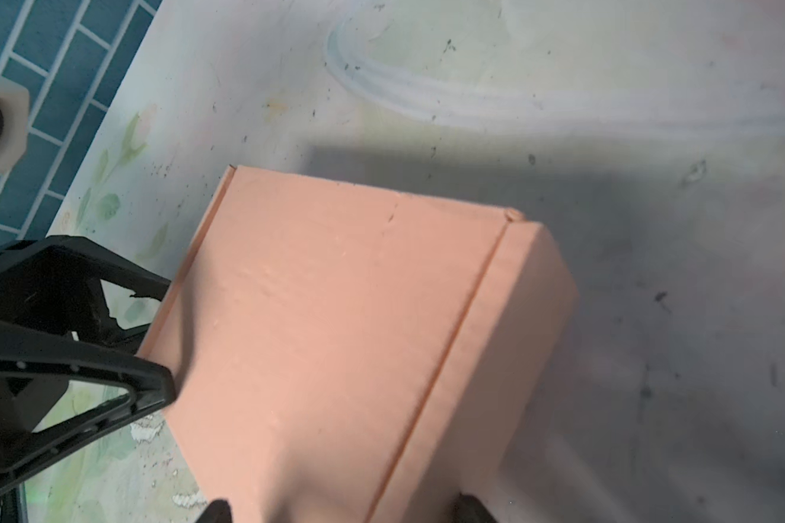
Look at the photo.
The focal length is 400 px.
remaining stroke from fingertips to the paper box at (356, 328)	1 in
